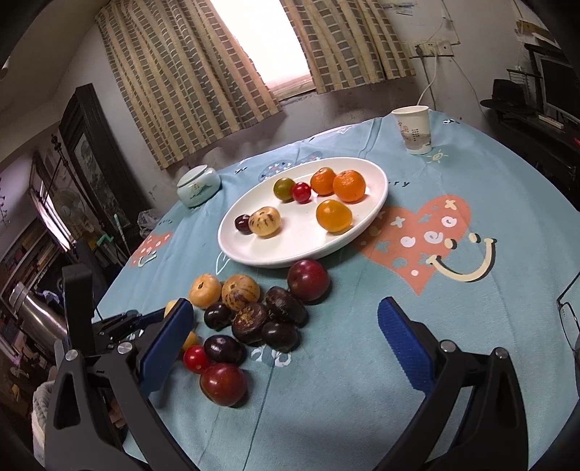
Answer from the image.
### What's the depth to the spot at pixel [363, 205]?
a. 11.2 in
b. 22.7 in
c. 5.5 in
a

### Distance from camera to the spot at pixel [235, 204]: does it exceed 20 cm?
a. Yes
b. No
a

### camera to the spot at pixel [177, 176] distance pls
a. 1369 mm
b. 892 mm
a

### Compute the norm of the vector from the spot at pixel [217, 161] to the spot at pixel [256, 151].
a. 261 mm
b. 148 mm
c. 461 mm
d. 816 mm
a

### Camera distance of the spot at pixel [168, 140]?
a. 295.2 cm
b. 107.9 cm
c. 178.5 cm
b

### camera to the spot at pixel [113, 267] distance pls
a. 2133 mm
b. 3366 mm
a

